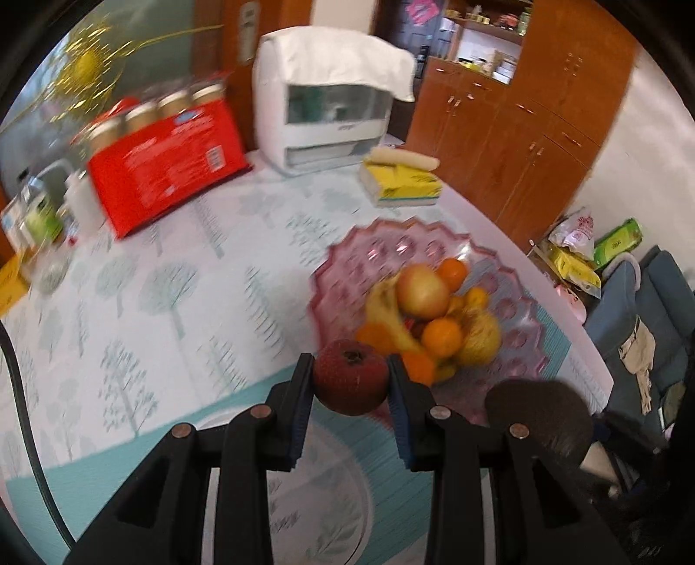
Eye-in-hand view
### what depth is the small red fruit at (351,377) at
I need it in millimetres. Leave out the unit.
100

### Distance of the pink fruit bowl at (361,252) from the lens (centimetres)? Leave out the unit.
30.9

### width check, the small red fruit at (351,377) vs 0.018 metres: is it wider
yep

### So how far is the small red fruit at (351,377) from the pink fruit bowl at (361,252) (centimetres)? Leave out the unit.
22.5

